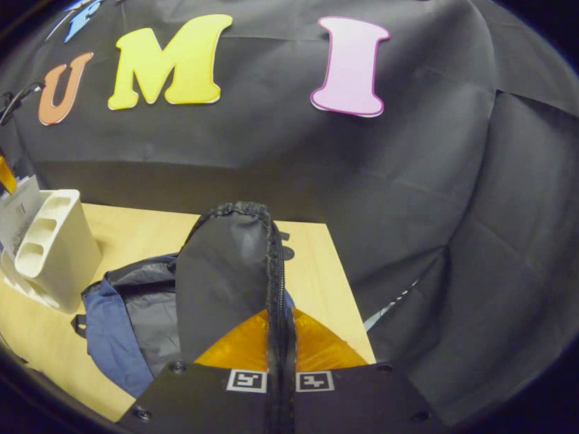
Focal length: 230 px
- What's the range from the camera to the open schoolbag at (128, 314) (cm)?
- 29.5 cm
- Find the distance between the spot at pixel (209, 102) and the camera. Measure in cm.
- 46.2 cm
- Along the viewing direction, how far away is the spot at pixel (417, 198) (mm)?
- 574 mm
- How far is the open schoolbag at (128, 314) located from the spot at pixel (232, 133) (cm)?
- 48.7 cm
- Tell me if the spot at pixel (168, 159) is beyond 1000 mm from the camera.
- No
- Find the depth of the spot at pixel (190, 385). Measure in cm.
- 5.4 cm
